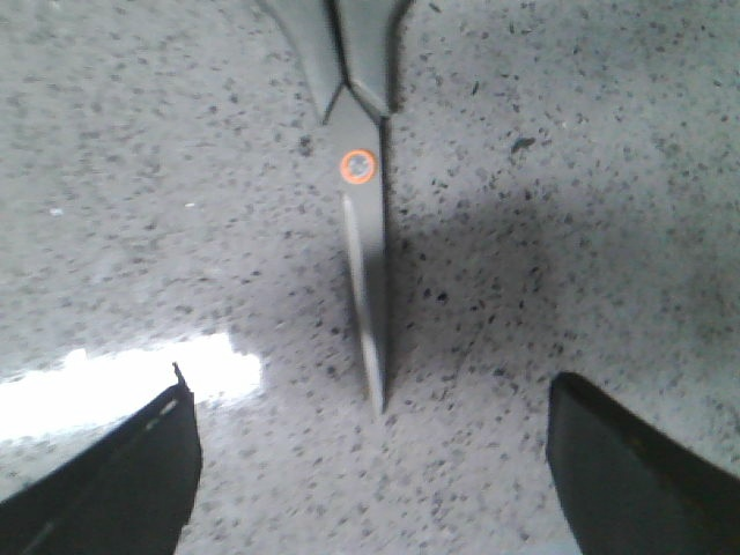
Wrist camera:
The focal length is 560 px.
the scissors at (340,37) sideways correction (centimetres; count right as positive) = -1.0
fingertip plane to the scissors at (340,37) (centimetres) = 9.1
